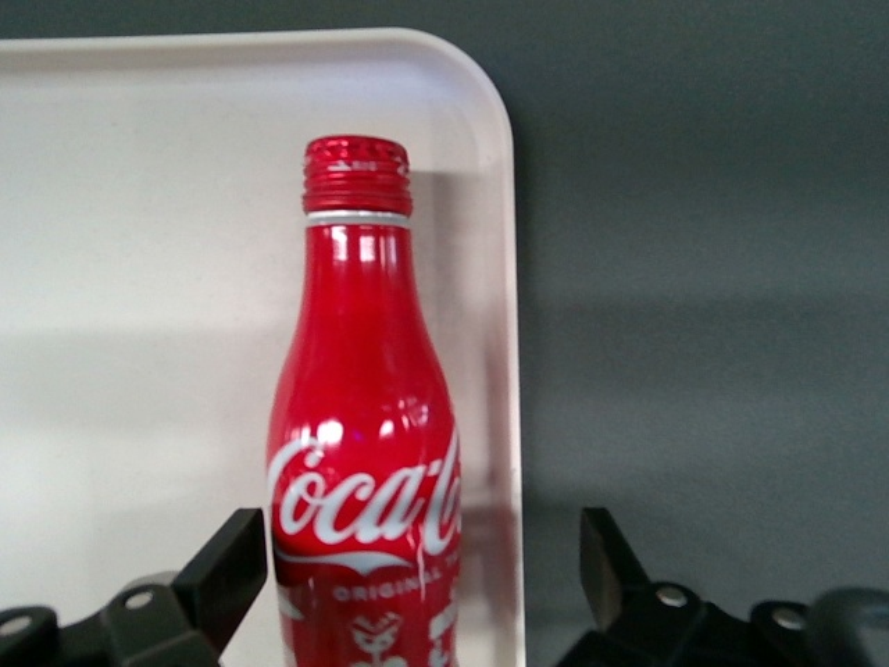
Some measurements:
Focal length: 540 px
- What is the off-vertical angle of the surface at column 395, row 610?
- 75°
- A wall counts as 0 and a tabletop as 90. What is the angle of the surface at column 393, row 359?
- 57°
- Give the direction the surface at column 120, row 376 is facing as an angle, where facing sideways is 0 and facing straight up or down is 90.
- 90°
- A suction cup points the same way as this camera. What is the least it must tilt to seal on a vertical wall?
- 86°
